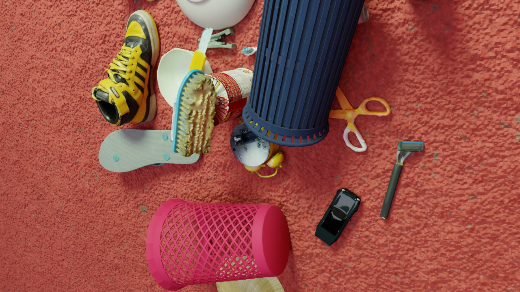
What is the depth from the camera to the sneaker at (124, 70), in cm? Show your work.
Edge pixels: (134, 11), (128, 123)
Physical span across the line of sight ≈ 22.8 cm
Span in pixels = √((134 - 128)² + (123 - 11)²) = 112 px
Focal length ≈ 370 px
Distance = focal length · physical span / span in pixels = 370 · 22.8 / 112 = 75.3 cm
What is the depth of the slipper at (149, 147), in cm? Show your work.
Edge pixels: (102, 166), (198, 154)
Physical span across the line of sight ≈ 21.8 cm
Span in pixels = √((198 - 102)² + (166 - 154)²) = 97 px
Distance = focal length · physical span / span in pixels = 370 · 21.8 / 97 = 83.2 cm
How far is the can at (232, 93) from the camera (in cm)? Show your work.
Edge pixels: (229, 70), (229, 120)
Physical span across the line of sight ≈ 8.8 cm
Span in pixels = 120 - 70 = 50 px
Distance = focal length · physical span / span in pixels = 370 · 8.8 / 50 = 65.1 cm
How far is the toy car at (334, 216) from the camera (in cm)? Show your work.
Edge pixels: (352, 192), (323, 241)
Physical span across the line of sight ≈ 10.1 cm
Span in pixels = √((352 - 323)² + (241 - 192)²) = 57 px
Distance = focal length · physical span / span in pixels = 370 · 10.1 / 57 = 65.6 cm
